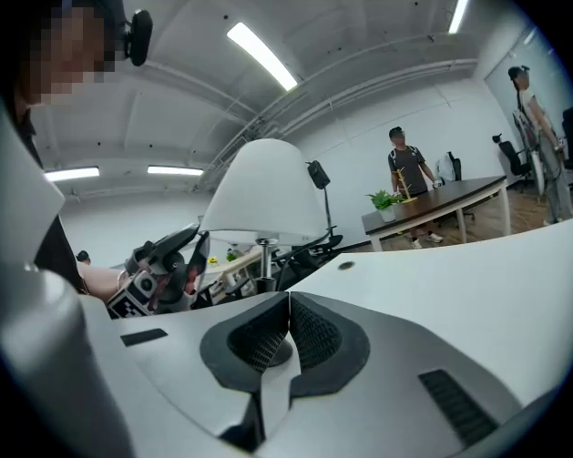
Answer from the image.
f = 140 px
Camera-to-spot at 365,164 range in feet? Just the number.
7.5
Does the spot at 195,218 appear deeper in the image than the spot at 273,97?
Yes
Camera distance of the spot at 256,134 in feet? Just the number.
8.9
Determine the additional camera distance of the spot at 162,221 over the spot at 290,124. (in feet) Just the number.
3.3
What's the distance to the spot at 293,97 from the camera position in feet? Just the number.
6.9
